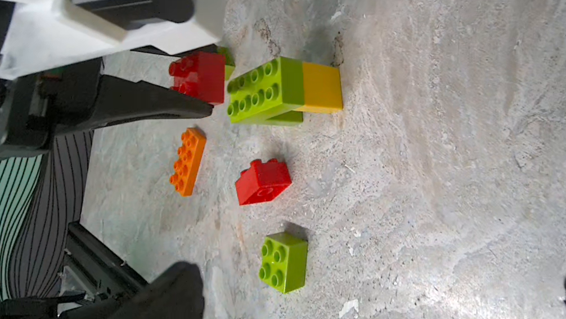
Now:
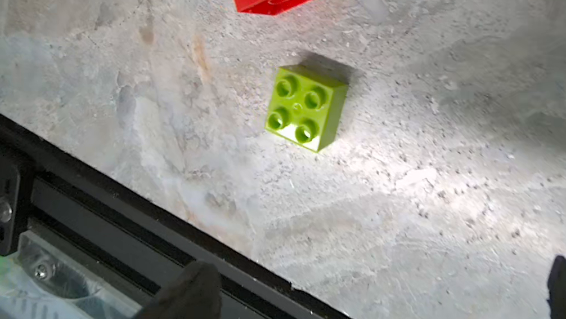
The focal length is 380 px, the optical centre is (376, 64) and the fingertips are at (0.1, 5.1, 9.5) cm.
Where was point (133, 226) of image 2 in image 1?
out of view
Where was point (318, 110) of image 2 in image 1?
[283, 262]
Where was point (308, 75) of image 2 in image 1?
[280, 239]
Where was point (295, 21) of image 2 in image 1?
[281, 203]
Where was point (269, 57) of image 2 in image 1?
[270, 229]
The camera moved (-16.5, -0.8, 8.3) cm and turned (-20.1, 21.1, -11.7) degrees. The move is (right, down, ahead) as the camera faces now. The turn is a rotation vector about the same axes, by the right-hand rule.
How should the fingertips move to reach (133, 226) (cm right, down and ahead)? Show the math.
In image 1: out of view, so can't triangulate
Depth by eye ≈ 25.0 cm
Right of the camera ≈ -16.1 cm
Down from the camera ≈ 10.0 cm
Offset = (right, down, depth) - fingertips = (-16.1, 10.0, 25.0) - (0.1, 5.1, 9.5) = (-16.2, 4.9, 15.5) cm
If I closed now, would that point be between the fingertips? no
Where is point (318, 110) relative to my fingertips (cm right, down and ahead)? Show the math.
In image 1: (283, 262)
Lens distortion: small
With the camera's turn undone = (283, 262) rotated by (20.1, -21.1, 11.7) degrees = (102, 95)
Shift in x = 102 - 318 = -216 px
Pixels from centre = 102 - 376 = -274 px
Depth = (focal length * move right - pixels from centre * move ahead) / shift = (380 * (-16.5) - (-274) * 8.3) / (-216) = (-6270 - (-2274.2)) / (-216) = -3995.8 / (-216) = 18.5 cm
Right of the camera = (x - centre x) * depth / focal length = (318 - 376) * 18.5 / 380 = -2.8 cm
Down from the camera = (y - centre y) * depth / focal length = (110 - 64) * 18.5 / 380 = 2.2 cm
Offset = (right, down, depth) - fingertips = (-2.8, 2.2, 18.5) - (0.1, 5.1, 9.5) = (-2.9, -2.9, 9.0) cm
If I closed now, would that point be between the fingertips? no
